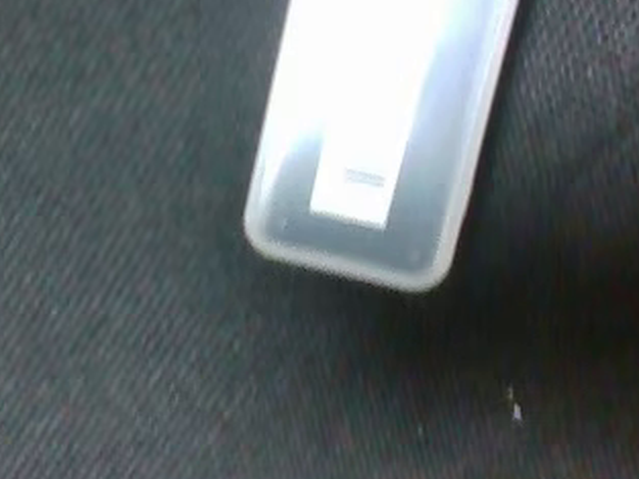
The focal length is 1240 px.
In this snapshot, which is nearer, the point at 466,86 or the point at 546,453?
the point at 466,86

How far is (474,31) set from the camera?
0.689 feet

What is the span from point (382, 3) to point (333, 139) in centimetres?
2.5

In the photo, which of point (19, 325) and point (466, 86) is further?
point (19, 325)

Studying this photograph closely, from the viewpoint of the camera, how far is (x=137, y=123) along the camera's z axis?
0.227 metres

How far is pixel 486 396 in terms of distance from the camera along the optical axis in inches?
9.27

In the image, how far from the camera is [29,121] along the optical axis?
228 millimetres

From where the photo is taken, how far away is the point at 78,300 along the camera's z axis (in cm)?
23.6

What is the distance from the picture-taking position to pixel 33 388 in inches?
9.50

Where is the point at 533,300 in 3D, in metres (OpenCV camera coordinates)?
(0.038, 0.011, 0.230)

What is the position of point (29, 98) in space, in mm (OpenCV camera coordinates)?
(-54, -26, 227)

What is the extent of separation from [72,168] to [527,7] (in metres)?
0.087

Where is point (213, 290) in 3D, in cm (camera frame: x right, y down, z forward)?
(-2.0, 1.0, 23.4)

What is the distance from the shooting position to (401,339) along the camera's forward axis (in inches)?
9.22

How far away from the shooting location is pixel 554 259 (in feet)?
0.749

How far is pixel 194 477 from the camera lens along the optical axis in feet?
0.799

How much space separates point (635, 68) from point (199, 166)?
0.257 ft

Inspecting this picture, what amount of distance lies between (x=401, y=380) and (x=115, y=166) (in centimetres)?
6.6

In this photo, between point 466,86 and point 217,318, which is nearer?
point 466,86

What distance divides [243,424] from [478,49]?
0.084 m

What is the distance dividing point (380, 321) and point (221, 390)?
33 mm
